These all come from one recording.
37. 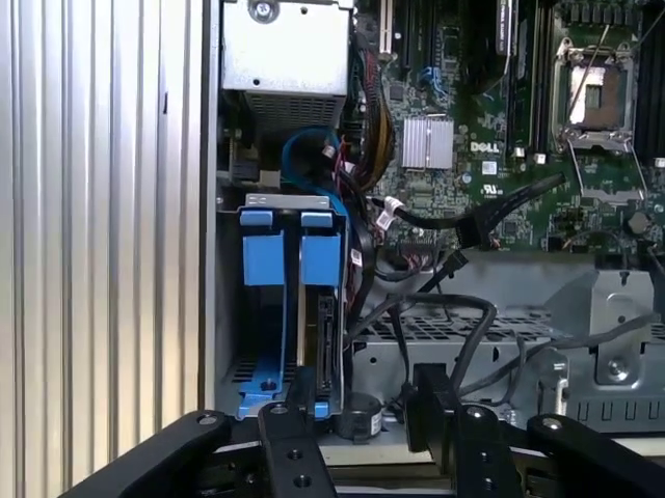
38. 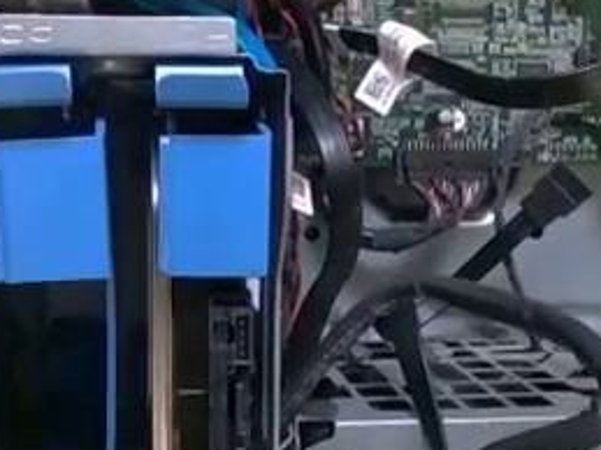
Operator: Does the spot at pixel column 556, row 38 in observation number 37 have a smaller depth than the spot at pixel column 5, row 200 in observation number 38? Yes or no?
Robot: No
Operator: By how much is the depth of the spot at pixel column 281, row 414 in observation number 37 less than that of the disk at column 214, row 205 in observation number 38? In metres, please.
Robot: 0.060 metres
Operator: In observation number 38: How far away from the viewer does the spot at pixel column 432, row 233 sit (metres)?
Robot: 0.311 metres
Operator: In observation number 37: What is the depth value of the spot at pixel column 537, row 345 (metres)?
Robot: 0.278 metres
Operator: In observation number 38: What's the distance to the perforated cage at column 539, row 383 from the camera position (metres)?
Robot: 0.279 metres
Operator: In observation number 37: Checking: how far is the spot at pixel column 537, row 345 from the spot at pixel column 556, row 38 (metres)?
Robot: 0.273 metres
